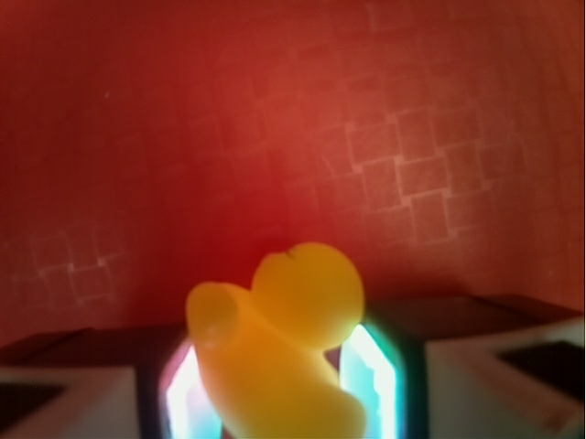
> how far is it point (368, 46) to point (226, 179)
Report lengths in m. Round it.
0.05 metres
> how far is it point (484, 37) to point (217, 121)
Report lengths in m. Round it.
0.07 metres
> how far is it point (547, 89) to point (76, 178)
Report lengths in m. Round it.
0.12 metres
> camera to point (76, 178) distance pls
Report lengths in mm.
75 millimetres
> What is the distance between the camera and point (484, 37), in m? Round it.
0.07 metres
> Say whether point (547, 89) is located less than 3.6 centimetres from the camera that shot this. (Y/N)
N
